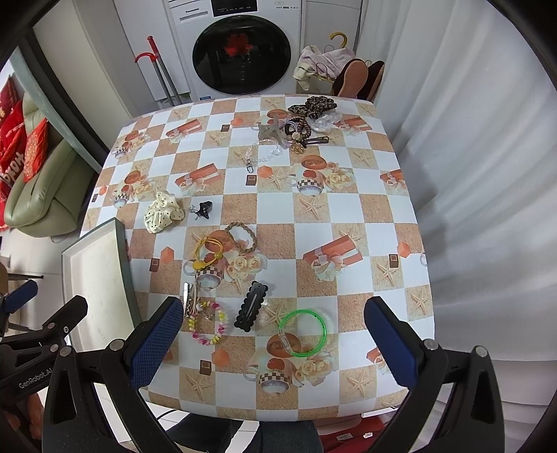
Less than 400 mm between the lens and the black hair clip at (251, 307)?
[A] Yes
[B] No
A
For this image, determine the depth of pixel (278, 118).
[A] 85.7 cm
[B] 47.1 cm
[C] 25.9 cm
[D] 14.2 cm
B
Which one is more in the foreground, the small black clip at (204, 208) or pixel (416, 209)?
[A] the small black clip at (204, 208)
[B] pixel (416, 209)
A
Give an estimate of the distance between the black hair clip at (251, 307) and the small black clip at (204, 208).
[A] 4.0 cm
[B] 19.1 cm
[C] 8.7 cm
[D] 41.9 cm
B
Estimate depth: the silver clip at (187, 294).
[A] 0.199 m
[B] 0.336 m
B
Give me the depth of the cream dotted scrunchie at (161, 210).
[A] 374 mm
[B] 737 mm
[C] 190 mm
A
